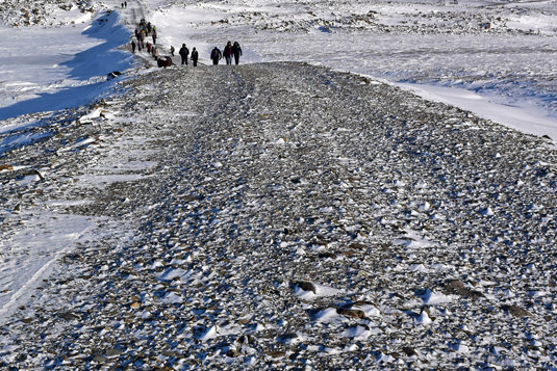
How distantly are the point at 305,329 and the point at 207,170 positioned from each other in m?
5.44

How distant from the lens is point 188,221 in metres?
9.11

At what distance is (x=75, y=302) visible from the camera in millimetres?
6773

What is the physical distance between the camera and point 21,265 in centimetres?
760

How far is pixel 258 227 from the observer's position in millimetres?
9042

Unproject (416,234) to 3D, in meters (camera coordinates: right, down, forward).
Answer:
(1.72, 0.60, 9.11)

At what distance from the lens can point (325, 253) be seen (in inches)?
326

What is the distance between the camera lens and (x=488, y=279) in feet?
25.9

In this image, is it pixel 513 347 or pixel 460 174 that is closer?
pixel 513 347

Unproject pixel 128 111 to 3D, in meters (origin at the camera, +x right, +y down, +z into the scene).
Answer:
(-3.77, -1.85, 16.85)

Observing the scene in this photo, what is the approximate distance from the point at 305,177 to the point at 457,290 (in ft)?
13.8

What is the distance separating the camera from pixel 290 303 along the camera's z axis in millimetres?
6995

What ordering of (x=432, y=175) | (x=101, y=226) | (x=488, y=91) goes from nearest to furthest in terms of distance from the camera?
(x=101, y=226) < (x=432, y=175) < (x=488, y=91)

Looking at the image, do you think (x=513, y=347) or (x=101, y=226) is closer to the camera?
(x=513, y=347)

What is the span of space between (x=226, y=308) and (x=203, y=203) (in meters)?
3.25

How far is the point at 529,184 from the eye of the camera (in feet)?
37.4

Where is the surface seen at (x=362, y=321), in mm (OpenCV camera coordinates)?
(762, 1262, 6737)

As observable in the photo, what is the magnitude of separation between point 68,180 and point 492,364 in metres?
7.11

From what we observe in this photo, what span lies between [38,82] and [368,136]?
64.6 ft

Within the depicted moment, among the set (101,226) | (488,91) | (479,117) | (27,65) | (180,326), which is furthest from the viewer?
(27,65)

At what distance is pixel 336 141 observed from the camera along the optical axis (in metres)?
14.0

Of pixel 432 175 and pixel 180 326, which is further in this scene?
pixel 432 175

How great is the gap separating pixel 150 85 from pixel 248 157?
10281mm
